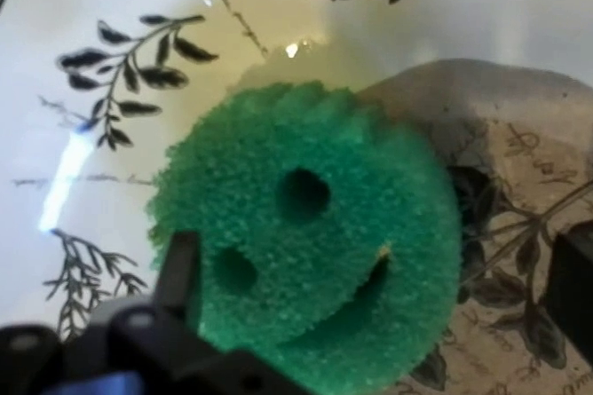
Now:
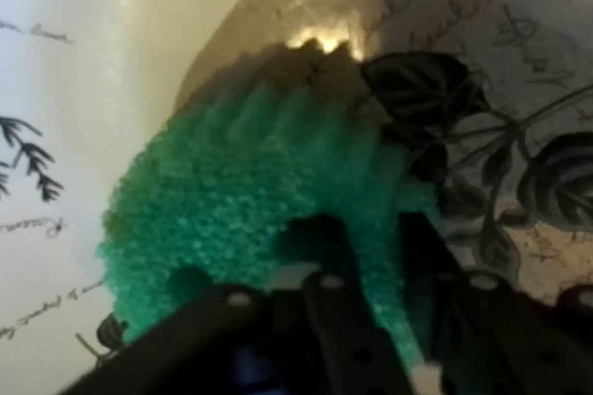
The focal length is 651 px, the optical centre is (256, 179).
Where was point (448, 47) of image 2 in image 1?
[469, 161]
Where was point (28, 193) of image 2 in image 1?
hidden
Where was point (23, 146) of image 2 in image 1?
[122, 276]
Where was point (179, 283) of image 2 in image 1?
hidden
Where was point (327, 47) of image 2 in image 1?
hidden
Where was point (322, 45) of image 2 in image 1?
hidden
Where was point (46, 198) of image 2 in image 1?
hidden
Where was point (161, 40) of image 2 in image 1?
hidden
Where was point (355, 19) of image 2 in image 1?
hidden
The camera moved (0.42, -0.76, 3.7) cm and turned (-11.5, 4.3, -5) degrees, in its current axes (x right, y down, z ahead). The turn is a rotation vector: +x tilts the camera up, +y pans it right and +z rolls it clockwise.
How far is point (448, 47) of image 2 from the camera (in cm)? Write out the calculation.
In image 1: (469, 161)
Lens distortion: small
Without the rotation = (469, 161) rotated by (11.5, -4.3, 5) degrees = (427, 46)
Shift in x = 427 - 448 = -21 px
Pixels from centre = 427 - 256 = 171 px
Depth = (focal length * move right - pixels from centre * move ahead) / shift = (651 * 0.42 - 171 * 3.7) / (-21) = (273.42 - 632.7) / (-21) = -359.28 / (-21) = 17.1 cm
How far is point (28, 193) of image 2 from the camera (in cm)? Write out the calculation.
In image 1: hidden, so can't triangulate
Estimated depth ~ 22.0 cm
